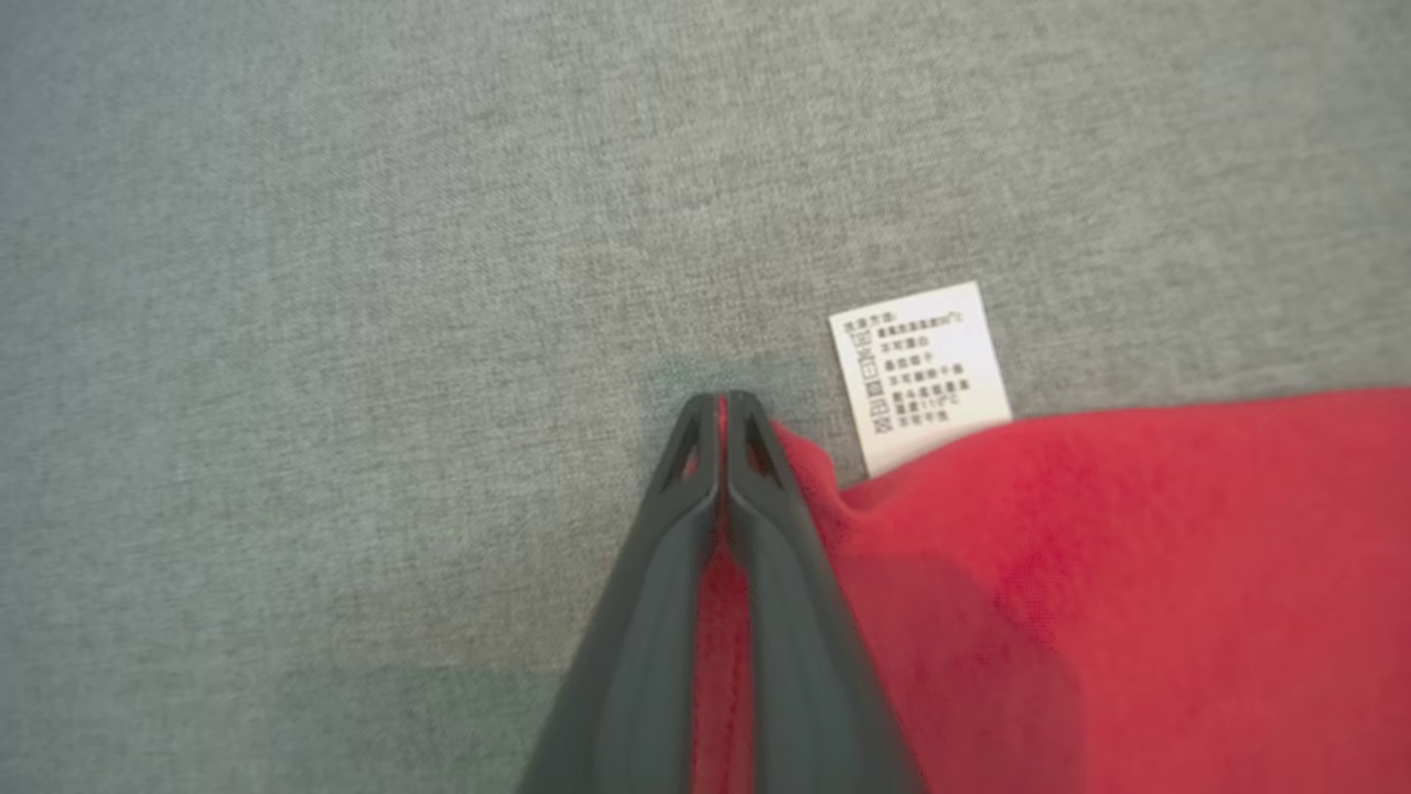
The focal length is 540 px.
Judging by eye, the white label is 9.1 centimetres from the camera.
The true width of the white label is 2.5 centimetres.
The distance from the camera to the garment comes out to 8.4 centimetres.
